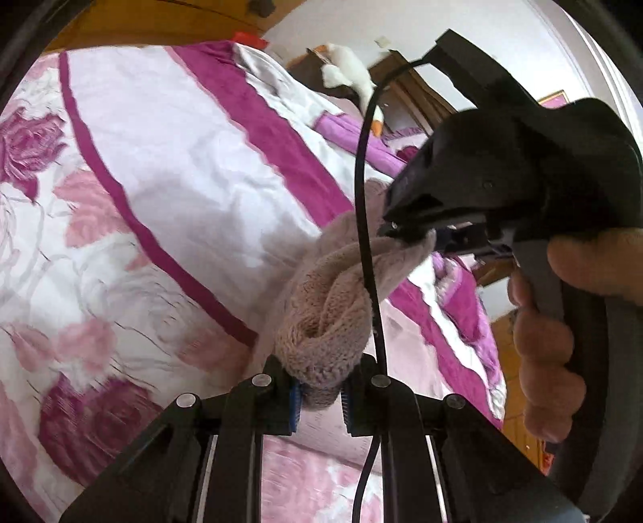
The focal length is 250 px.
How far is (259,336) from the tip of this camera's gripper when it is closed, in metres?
0.064

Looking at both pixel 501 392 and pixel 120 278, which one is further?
pixel 501 392

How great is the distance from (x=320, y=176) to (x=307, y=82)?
1.295m

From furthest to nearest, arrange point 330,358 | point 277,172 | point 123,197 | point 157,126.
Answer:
point 277,172 → point 157,126 → point 123,197 → point 330,358

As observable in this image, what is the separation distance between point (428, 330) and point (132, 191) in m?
0.530

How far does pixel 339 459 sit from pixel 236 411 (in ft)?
0.532

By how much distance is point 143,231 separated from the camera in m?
0.132

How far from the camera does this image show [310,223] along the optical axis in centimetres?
29.6

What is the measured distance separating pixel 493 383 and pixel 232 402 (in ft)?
3.365

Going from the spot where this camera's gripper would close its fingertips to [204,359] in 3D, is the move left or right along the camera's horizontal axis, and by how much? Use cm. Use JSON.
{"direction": "left", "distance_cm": 7.1}

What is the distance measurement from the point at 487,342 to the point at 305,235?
0.773m

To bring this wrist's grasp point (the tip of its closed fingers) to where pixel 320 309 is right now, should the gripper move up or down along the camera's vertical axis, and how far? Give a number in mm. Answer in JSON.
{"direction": "up", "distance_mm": 19}

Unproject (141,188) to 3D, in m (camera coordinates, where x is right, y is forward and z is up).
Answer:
(-0.138, 0.146, 0.063)

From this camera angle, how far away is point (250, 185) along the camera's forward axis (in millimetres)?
237

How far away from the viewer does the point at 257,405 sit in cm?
6.9

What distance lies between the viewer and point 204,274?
15.9 cm

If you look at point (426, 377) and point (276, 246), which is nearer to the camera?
point (276, 246)

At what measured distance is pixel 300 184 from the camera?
33.7 cm

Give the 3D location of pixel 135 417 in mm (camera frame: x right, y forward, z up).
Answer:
(-96, 84, -76)

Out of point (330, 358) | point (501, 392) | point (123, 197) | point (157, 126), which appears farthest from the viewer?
point (501, 392)

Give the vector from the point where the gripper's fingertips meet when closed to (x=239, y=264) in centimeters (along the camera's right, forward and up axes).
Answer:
(-6.4, 5.8, 3.9)

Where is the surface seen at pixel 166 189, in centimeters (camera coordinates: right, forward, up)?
(-12.2, 16.1, 6.4)

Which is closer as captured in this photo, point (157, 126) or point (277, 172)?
point (157, 126)

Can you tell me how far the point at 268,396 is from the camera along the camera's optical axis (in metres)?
0.074

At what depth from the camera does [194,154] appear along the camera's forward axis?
0.200 meters

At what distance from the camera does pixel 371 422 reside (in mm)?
68

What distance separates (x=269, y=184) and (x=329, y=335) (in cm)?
23.1
